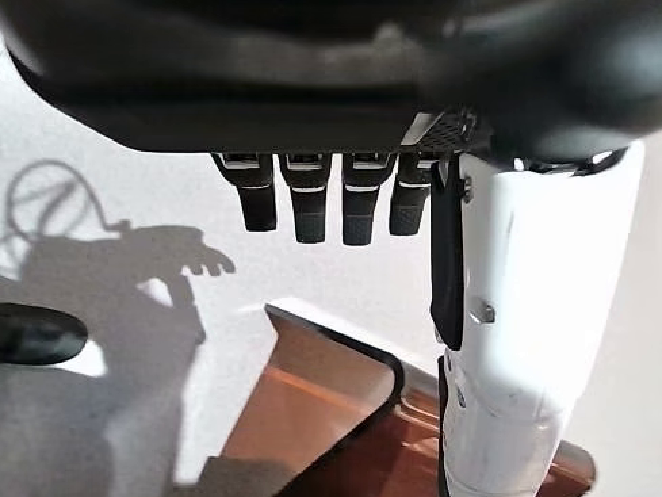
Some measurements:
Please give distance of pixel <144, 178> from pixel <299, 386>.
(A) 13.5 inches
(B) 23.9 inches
A
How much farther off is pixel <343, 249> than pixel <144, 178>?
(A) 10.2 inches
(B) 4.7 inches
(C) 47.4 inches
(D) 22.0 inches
B
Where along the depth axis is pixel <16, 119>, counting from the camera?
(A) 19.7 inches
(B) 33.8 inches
A
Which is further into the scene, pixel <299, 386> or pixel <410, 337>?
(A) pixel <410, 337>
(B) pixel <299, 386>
A
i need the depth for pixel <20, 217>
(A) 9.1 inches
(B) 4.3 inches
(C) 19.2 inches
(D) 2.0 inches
C
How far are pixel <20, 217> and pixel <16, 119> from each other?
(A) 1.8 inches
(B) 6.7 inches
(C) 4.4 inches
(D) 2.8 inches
C
